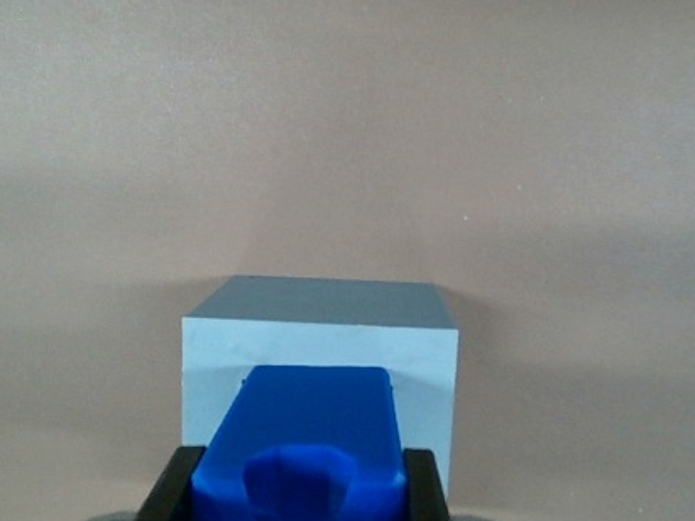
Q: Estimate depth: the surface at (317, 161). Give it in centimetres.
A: 27.9 centimetres
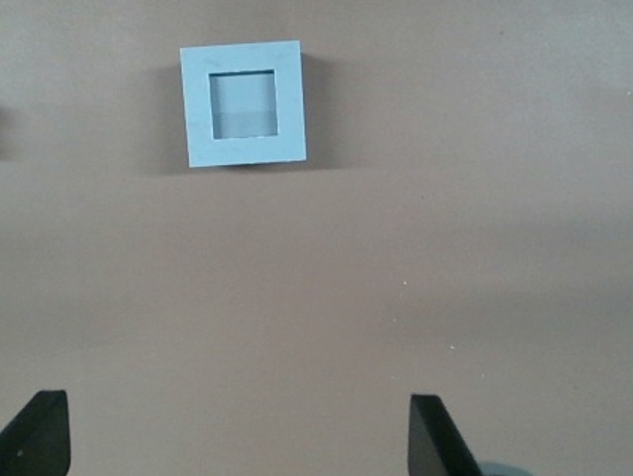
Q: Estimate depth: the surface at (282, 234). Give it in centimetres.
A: 52.8 centimetres
